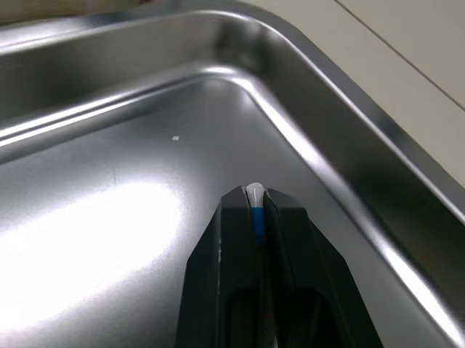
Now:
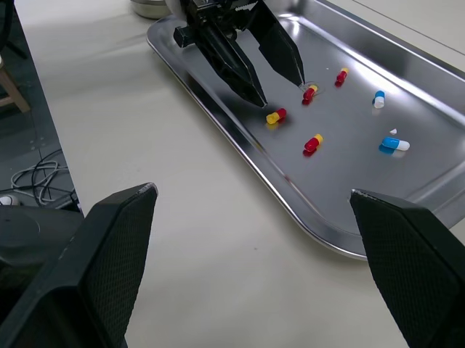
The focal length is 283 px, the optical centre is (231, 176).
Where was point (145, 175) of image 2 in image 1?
out of view
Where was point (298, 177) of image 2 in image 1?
out of view
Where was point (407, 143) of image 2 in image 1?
out of view
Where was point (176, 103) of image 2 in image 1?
out of view
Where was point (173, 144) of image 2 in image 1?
out of view
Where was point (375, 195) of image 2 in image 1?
on the gripper
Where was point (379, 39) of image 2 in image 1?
out of view
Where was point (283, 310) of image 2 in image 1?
out of view
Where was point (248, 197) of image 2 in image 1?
out of view
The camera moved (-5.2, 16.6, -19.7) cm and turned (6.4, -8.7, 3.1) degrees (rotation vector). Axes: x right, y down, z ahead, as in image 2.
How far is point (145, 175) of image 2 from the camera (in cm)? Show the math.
Match in image 1: out of view, so can't triangulate
Estimated depth: about 20.1 cm
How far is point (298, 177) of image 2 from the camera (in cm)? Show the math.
Match in image 1: out of view, so can't triangulate
Estimated depth: about 20.2 cm
